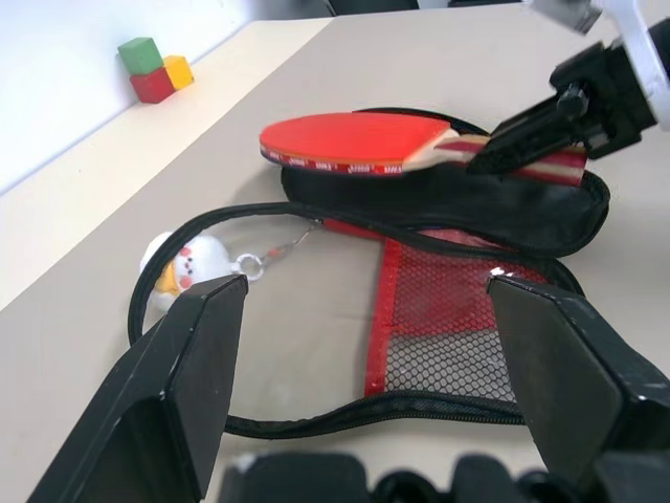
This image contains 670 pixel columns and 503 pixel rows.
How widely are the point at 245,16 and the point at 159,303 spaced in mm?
712

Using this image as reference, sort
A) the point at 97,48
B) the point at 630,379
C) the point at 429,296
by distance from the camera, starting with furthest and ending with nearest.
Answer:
the point at 97,48 > the point at 429,296 > the point at 630,379

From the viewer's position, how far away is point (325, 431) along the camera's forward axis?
209 mm

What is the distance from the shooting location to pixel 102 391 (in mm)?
61

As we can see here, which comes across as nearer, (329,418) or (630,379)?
(630,379)

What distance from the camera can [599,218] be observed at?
27.5cm

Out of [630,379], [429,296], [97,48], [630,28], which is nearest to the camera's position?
[630,379]

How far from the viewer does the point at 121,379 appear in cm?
6.1

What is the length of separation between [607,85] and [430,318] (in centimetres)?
15.7

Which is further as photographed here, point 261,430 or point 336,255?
point 336,255

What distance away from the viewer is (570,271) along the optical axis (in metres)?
0.249

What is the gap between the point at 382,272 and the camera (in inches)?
10.79

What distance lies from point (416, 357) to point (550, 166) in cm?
15.1

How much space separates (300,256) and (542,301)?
0.241 meters

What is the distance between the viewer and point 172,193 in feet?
1.362

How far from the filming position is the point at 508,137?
0.845ft

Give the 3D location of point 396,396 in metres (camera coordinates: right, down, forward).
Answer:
(0.031, 0.073, 0.212)

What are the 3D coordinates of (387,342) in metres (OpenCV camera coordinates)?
(0.030, 0.051, 0.238)

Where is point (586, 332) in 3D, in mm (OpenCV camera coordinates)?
(42, 13, 68)

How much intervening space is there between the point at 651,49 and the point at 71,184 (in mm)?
545

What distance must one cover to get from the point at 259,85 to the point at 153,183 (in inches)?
9.26

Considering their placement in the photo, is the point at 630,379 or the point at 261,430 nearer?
the point at 630,379

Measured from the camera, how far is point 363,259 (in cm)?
29.7
